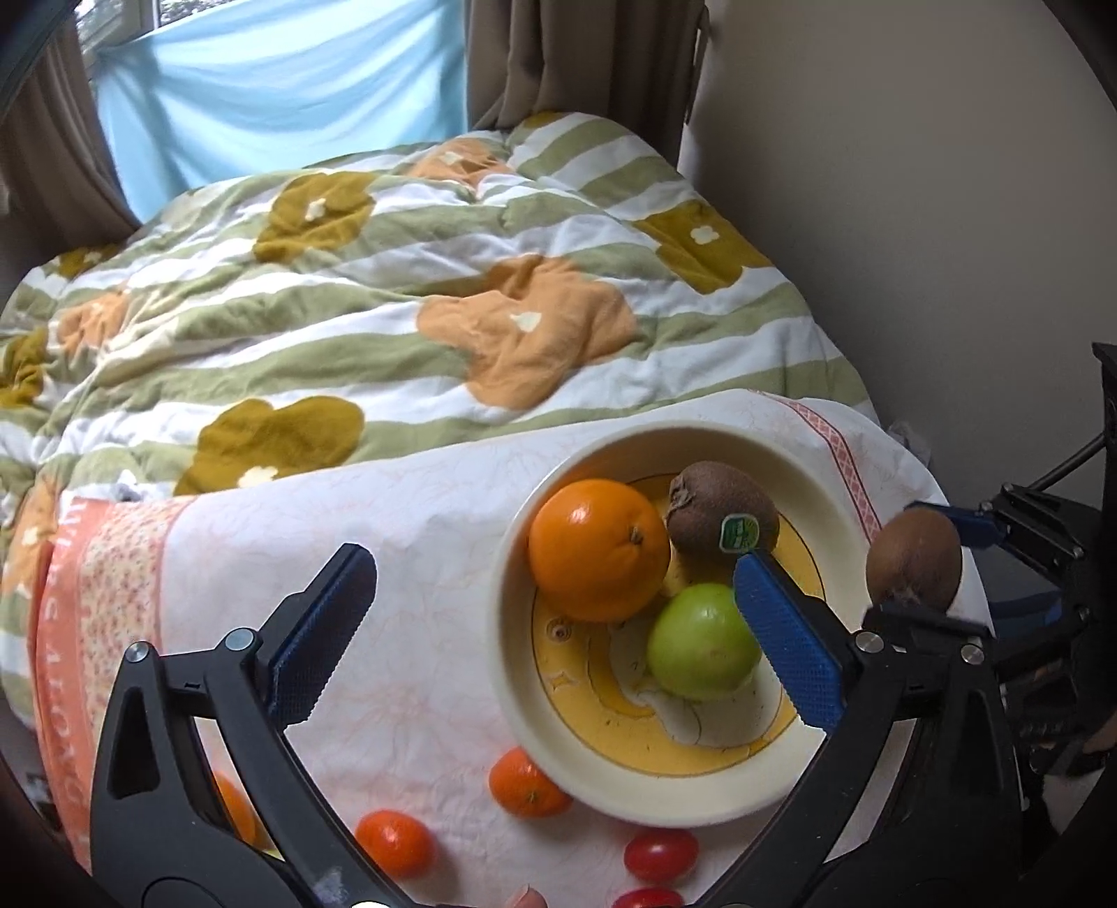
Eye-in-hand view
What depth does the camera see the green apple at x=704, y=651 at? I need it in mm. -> 141
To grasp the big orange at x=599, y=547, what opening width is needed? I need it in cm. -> 5.8
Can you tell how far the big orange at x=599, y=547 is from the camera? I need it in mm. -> 156
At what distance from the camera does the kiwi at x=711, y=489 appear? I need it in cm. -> 18.4
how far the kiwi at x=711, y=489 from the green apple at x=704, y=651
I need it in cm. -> 7.3
